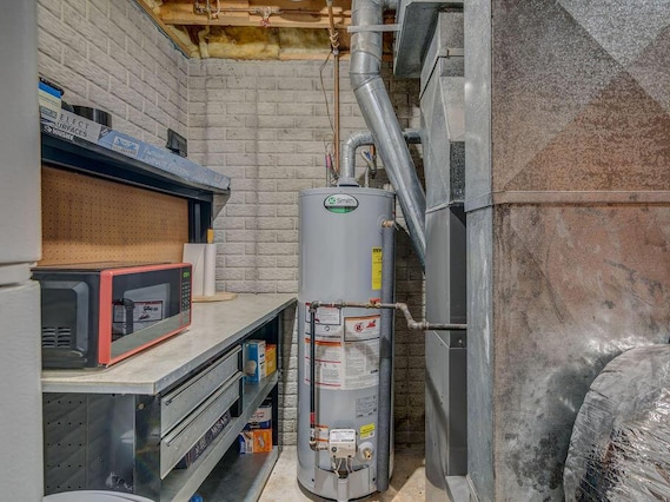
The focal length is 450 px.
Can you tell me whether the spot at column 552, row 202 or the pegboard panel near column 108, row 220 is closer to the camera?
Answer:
the spot at column 552, row 202
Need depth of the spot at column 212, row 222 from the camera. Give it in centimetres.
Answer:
approximately 265 cm
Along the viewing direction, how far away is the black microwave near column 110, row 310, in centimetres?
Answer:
approximately 129 cm
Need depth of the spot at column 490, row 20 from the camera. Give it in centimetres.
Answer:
approximately 126 cm
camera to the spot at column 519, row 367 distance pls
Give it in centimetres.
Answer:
approximately 125 cm
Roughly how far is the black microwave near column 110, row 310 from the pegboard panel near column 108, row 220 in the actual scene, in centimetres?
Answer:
approximately 75 cm
